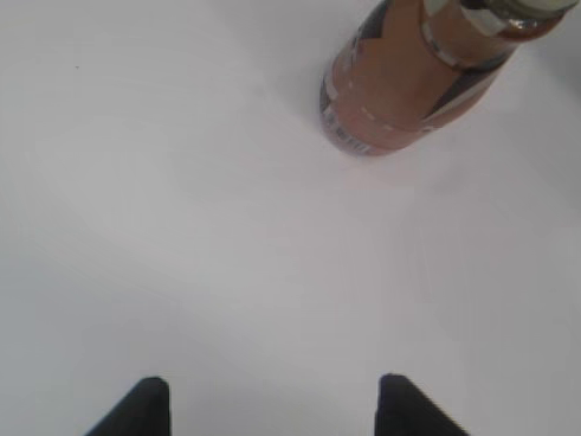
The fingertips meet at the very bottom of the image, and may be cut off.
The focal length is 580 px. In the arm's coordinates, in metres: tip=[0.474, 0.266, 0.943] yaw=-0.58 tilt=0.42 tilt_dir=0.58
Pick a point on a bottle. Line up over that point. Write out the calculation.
Bottle: pixel (421, 59)
Spot straight below the gripper: (207, 335)
Error right in the picture ≈ 0.067 m
Error up in the picture ≈ 0.105 m
Picture right, in the arm's axes = (cos(yaw), sin(yaw)) = (cos(-0.58), sin(-0.58)) = (0.836, -0.548)
Picture up, in the arm's axes = (-sin(yaw), cos(yaw)) = (0.548, 0.836)
Move = error right · picture right + error up · picture up = 0.067 · (0.836, -0.548) + 0.105 · (0.548, 0.836) = (0.114, 0.051) m
New position = tip + move = (0.474, 0.266) + (0.114, 0.051) = (0.588, 0.317) m
Length of the move = √(0.114² + 0.051²) = 0.125 m
Lined up already (within 0.02 m)? 0.125 ≥ 0.02, so no
